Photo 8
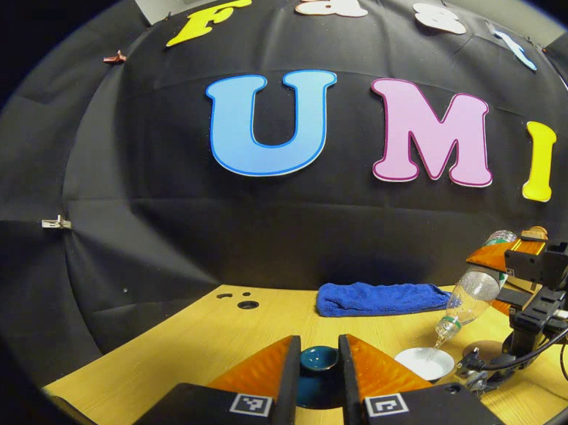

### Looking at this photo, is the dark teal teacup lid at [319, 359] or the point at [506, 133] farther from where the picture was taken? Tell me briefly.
Looks like the point at [506, 133].

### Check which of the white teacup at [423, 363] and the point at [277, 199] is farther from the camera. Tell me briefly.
The point at [277, 199], I'd say.

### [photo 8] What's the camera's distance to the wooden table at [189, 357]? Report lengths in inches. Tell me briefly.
11.6 inches or so.

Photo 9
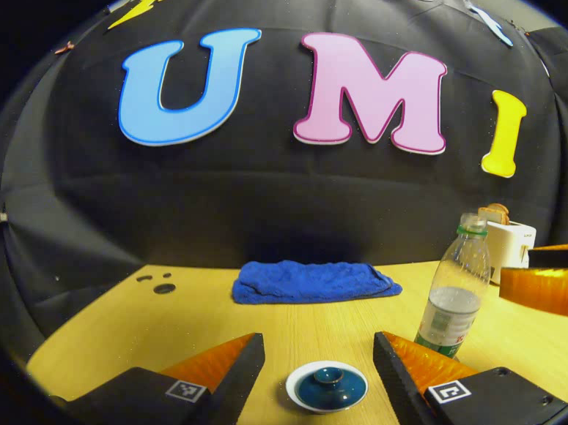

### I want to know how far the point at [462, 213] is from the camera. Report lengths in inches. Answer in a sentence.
That's 20.4 inches.

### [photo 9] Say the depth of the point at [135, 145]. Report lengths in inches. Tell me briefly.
Looks like 17.1 inches.

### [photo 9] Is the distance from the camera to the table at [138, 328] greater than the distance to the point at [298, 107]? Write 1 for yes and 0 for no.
0

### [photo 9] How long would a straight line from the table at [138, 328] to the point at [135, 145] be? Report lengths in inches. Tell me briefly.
~16.4 inches

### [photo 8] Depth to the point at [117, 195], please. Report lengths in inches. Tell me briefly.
24.5 inches from the camera.

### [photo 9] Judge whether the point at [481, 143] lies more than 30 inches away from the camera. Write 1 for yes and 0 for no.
0

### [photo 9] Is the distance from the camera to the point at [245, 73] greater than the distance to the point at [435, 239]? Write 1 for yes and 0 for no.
0

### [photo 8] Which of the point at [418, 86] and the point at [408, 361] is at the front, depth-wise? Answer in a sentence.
The nearer one is the point at [408, 361].

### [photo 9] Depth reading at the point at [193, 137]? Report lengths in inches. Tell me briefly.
Approximately 17.0 inches.

